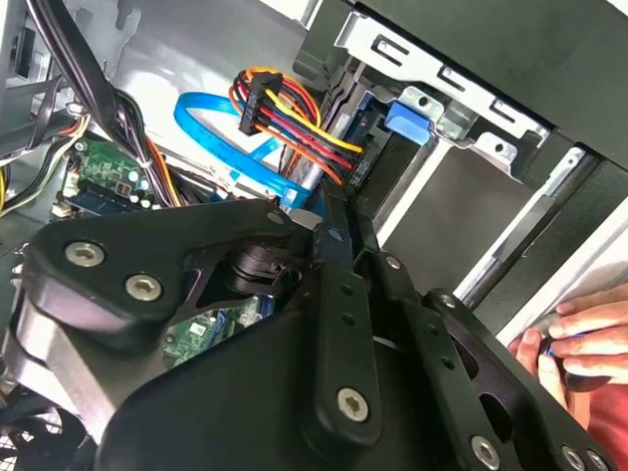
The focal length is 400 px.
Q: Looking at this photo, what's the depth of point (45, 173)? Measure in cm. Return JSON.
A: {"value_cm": 30}
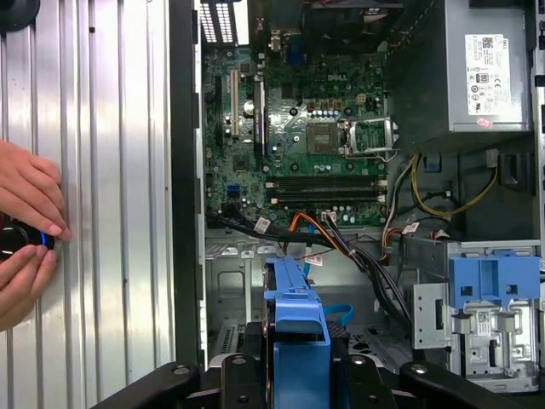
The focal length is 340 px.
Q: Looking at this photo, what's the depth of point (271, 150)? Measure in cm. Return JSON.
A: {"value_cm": 45}
